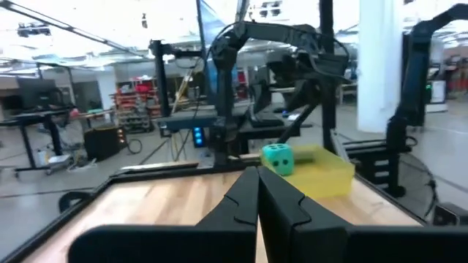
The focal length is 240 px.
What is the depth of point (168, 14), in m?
4.747
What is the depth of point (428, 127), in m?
4.128
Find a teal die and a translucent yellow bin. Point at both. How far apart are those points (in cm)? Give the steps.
Teal die: at (276, 153), depth ≈ 68.3 cm
Translucent yellow bin: at (322, 175), depth ≈ 53.6 cm
Offset in the image plane ≈ 8.9 cm
Depth offset = 68.3 − 53.6 = 14.7 cm
Distance = √(offset in the image plane² + depth offset²) = √(8.9² + 14.7²) = 17.2 cm
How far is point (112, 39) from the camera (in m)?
4.760
